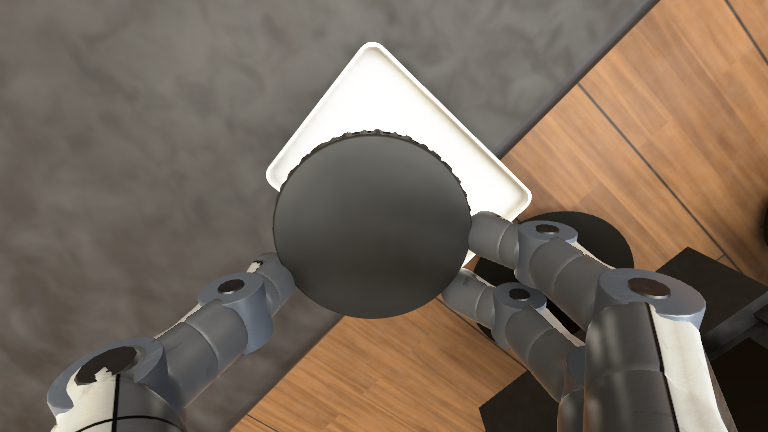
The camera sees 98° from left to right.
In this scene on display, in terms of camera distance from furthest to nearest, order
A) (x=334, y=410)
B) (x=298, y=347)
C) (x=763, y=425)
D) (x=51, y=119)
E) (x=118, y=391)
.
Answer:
(x=334, y=410), (x=763, y=425), (x=298, y=347), (x=51, y=119), (x=118, y=391)

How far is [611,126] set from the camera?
1009 mm

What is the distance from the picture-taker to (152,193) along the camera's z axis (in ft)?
0.842

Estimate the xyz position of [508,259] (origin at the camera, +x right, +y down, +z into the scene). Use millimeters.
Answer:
(39, 14, 105)

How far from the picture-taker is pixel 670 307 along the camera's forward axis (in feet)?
0.207

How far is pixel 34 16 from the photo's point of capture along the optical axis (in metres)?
0.215

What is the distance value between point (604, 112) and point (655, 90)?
0.148 m

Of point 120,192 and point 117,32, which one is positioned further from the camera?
point 120,192

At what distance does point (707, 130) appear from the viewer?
40.03 inches

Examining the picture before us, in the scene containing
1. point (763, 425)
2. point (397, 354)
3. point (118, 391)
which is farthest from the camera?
point (397, 354)

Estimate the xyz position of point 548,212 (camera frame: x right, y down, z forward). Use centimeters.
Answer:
(53.6, -1.1, 110.1)

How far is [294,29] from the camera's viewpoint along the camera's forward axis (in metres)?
0.220

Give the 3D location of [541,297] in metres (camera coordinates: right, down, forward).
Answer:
(0.050, 0.026, 0.108)

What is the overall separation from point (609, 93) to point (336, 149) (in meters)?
1.146

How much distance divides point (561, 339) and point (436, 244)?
0.046 m

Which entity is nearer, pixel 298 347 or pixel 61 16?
pixel 61 16

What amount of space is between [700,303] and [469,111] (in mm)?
198

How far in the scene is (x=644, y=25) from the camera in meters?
0.917

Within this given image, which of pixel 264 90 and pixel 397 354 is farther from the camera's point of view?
pixel 397 354

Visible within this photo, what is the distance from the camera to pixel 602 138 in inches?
40.18

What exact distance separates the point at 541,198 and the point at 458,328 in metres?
0.554

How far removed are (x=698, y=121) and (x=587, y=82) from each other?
0.372 metres

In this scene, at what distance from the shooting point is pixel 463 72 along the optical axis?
0.230 m
